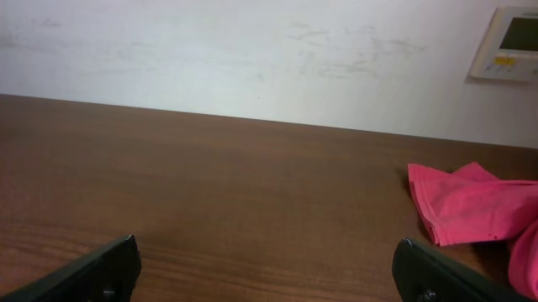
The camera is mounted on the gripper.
the red garment at (477,208) offset from the fingertips along pointing direction:
20.9 centimetres
the red garment at (477,208) left or right of hand:
Right
